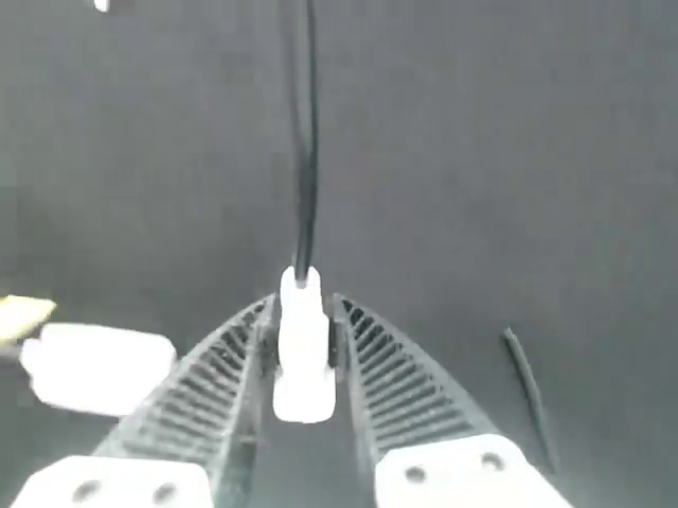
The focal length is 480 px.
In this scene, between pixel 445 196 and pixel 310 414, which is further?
pixel 445 196

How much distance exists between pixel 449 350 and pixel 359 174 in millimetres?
91

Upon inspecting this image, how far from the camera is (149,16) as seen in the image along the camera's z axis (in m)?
0.219

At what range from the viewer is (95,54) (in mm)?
217

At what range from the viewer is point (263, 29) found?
0.730ft

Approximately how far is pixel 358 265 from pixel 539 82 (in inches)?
4.88

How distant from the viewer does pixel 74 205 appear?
213 millimetres

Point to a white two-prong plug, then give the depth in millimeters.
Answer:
(305, 361), 124 millimeters

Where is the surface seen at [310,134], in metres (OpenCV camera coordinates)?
(-0.018, -0.055, 0.222)

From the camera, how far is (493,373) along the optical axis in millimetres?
219

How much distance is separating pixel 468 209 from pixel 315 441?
0.127m

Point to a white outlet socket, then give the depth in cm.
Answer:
(96, 366), 19.7 cm

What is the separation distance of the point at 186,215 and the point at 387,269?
94 mm

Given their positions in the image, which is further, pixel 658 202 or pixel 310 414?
pixel 658 202

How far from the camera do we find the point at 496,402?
21.8cm

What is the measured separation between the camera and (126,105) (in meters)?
0.217

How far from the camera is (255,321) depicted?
11.9 cm

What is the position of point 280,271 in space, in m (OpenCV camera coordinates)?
(-0.031, 0.008, 0.217)
